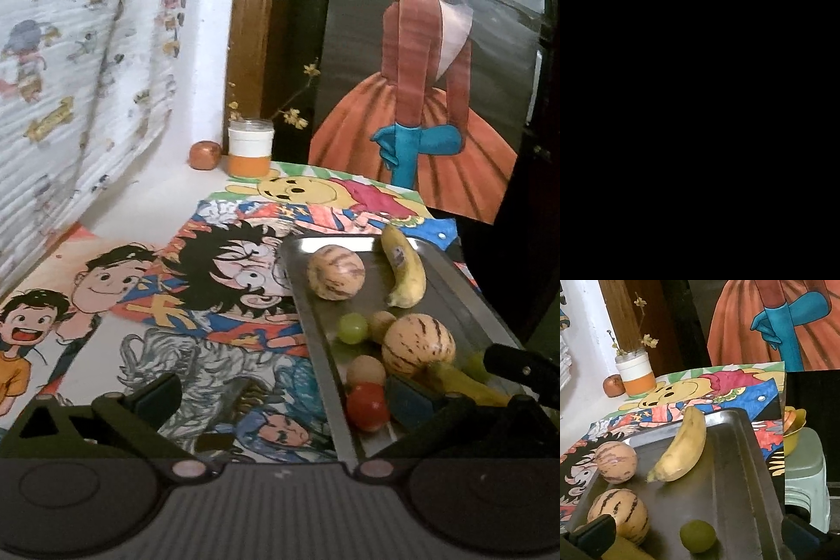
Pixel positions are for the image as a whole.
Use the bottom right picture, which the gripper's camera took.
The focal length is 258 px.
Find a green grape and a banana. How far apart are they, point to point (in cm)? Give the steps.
Green grape: pixel (697, 536), depth ≈ 17.9 cm
Banana: pixel (681, 451), depth ≈ 27.2 cm
Offset in the image plane ≈ 6.4 cm
Depth offset = 27.2 − 17.9 = 9.3 cm
Distance = √(offset in the image plane² + depth offset²) = √(6.4² + 9.3²) = 11.3 cm
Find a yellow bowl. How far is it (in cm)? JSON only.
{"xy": [796, 425], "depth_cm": 66.0}
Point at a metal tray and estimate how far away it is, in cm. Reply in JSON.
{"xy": [740, 458], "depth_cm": 27.3}
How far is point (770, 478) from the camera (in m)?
0.213
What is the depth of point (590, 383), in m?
0.658
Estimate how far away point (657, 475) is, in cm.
26.6
